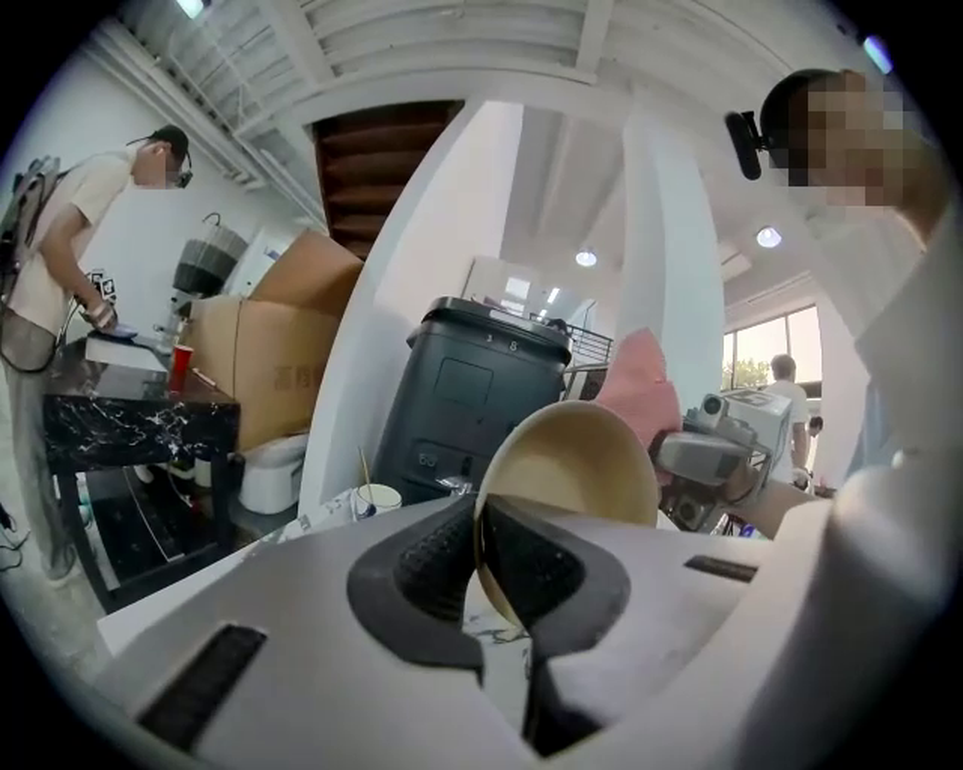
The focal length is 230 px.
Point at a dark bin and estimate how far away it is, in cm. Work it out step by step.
Position in the image: (483, 367)
Opposite edges: (454, 475), (499, 310)
Apparent size = sqrt((499 - 454)^2 + (475 - 310)^2) = 171 px
Physical size: about 50.1 cm
Depth = focal length * physical size / apparent size = 230 * 50.1 / 171 = 67.4 cm
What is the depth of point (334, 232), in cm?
177.1
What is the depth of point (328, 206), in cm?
157.1
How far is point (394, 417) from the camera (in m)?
0.686
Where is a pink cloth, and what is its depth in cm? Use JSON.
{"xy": [637, 391], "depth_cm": 13.5}
